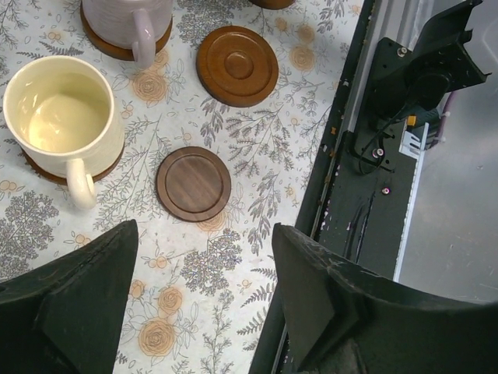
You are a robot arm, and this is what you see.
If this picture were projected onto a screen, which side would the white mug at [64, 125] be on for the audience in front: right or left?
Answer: left
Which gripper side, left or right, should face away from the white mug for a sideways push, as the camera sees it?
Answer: right
